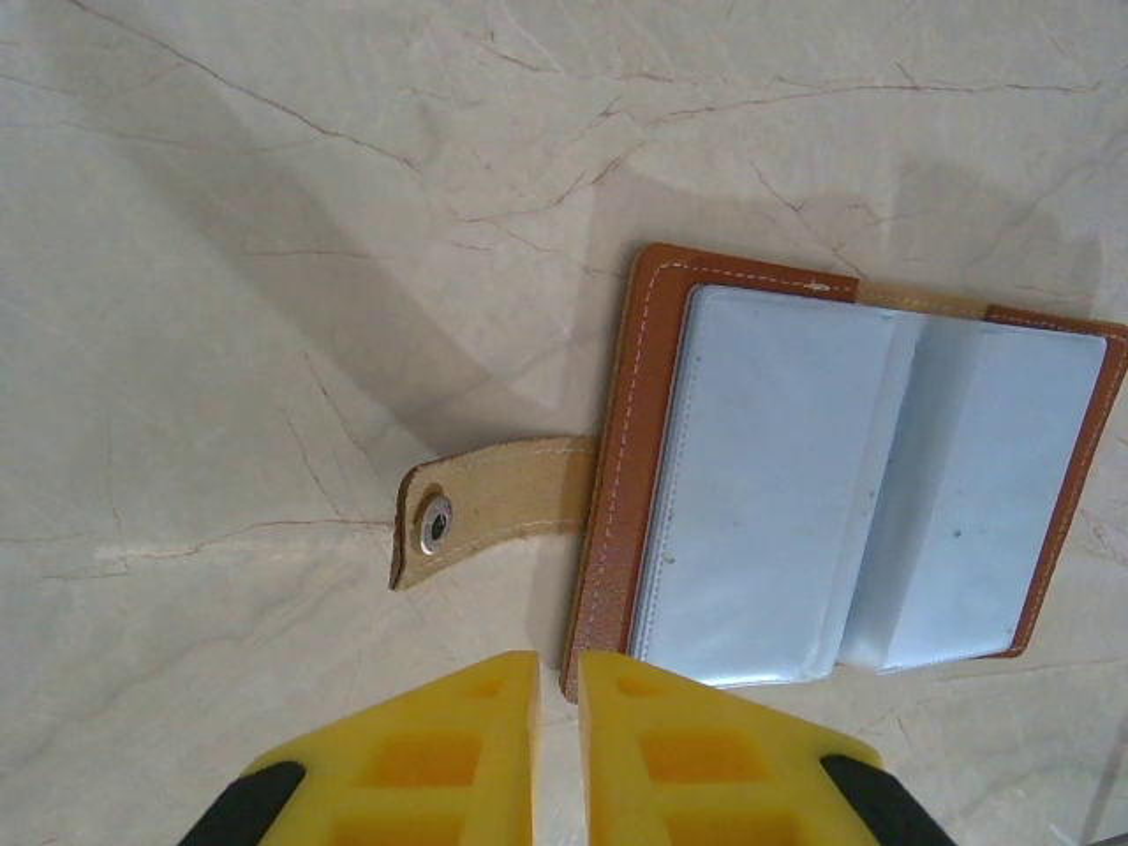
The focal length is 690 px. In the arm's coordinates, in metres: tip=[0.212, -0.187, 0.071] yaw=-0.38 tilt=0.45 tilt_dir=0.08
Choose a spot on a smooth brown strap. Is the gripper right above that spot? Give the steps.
Smooth brown strap: pixel (519, 489)
Going straight down, the gripper lands at: (471, 562)
Gap right in the picture ≈ 0.013 m
Gap up in the picture ≈ 0.010 m
Picture right, in the arm's axes = (cos(yaw), sin(yaw)) = (cos(-0.38), sin(-0.38)) = (0.929, -0.371)
Picture up, in the arm's axes = (-sin(yaw), cos(yaw)) = (0.371, 0.929)
Move = gap right × picture right + gap up × picture up = 0.013 × (0.929, -0.371) + 0.010 × (0.371, 0.929) = (0.016, 0.004) m
Target = tip + move = (0.212, -0.187) + (0.016, 0.004) = (0.228, -0.183) m
Distance to move = √(0.016² + 0.004²) = 0.016 m
Lined up (within 0.02 m)? 0.016 < 0.02, so yes
